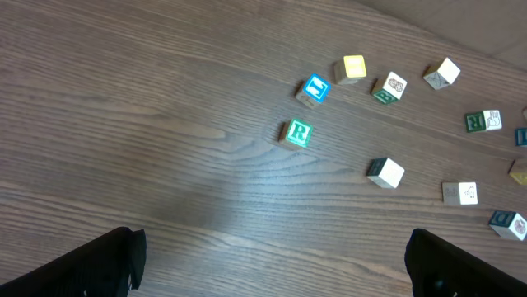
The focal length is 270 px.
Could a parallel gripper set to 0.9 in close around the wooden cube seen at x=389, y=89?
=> No.
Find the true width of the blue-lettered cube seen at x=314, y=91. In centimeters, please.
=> 3 cm.
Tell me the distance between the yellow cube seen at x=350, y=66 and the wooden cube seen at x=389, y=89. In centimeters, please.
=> 6 cm.
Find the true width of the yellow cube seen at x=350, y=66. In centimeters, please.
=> 4 cm.
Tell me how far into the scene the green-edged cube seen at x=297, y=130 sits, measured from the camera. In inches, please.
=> 13 in.
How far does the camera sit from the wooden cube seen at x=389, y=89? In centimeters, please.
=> 37 cm.
